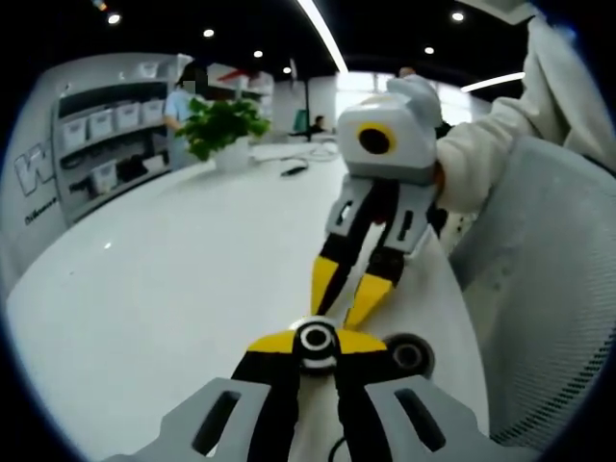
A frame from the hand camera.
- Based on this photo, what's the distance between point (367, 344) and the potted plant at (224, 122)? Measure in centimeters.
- 71.1 centimeters
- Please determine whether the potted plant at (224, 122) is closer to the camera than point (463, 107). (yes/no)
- Yes
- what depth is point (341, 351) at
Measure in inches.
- 3.4 inches
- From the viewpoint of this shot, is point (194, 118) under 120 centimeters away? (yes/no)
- Yes
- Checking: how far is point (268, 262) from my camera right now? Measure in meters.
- 0.222 meters
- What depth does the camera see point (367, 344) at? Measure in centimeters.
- 8.9 centimeters
